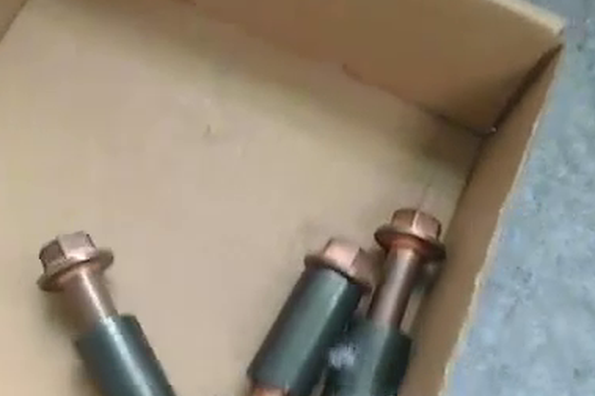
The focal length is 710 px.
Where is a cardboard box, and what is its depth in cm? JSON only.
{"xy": [217, 88], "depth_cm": 21.9}
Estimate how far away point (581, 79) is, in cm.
23.5
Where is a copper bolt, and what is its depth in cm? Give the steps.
Pixel: (74, 264)
Edge pixels: (52, 241), (112, 315)
Size in the image = √((112 - 52)² + (315 - 241)²) = 95 px
True size ≈ 2.5 cm
Distance from the camera = focal length × true size / size in the image = 710 × 2.5 / 95 = 18.7 cm
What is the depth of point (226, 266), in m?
0.204
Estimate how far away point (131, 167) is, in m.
0.209
